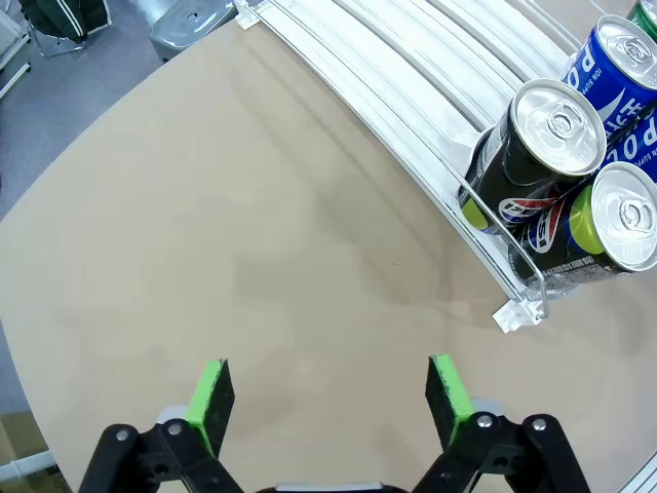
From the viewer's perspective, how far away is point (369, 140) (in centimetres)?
28.3

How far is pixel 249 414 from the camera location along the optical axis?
0.256 metres

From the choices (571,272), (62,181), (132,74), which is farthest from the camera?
(132,74)

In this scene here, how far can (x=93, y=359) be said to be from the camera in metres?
0.279

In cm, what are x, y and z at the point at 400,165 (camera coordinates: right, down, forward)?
(5.5, -6.4, 27.6)

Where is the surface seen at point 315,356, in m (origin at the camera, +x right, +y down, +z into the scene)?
(-0.010, 0.078, 0.259)

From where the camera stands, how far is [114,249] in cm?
29.4

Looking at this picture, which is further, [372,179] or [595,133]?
[372,179]

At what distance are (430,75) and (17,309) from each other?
1.583 feet

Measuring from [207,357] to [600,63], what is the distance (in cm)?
32.4

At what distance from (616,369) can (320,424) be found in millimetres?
244

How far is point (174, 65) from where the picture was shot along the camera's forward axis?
1.063 ft

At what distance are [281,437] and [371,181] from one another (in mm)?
206

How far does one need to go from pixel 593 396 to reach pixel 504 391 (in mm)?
85

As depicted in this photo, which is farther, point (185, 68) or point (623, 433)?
point (185, 68)

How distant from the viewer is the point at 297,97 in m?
0.297

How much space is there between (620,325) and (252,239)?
0.310m

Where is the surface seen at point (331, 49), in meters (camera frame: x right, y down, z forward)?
(0.002, -0.178, 0.295)

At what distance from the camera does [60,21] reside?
3.893ft

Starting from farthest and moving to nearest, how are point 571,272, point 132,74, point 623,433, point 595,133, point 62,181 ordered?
1. point 132,74
2. point 62,181
3. point 623,433
4. point 571,272
5. point 595,133

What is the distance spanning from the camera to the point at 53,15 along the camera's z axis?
114.2 centimetres

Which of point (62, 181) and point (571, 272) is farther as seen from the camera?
point (62, 181)

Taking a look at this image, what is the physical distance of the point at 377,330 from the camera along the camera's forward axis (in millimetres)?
257
